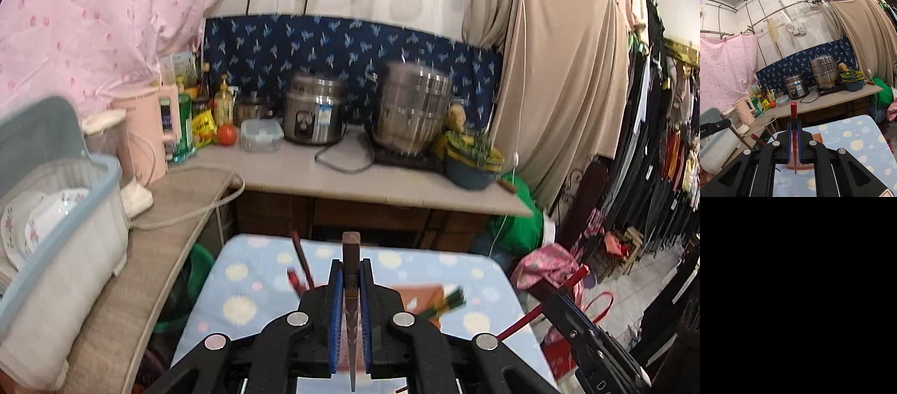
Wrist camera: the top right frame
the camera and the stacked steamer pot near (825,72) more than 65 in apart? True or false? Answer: False.
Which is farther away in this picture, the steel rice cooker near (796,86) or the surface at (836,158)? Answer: The steel rice cooker near (796,86) is further away.
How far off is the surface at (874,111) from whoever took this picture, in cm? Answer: 79.0 cm from the camera.
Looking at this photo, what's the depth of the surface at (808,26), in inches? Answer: Somewhere near 42.0 in.
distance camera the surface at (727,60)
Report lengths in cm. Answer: The depth is 80.7 cm.
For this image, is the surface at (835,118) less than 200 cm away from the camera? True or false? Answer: True.
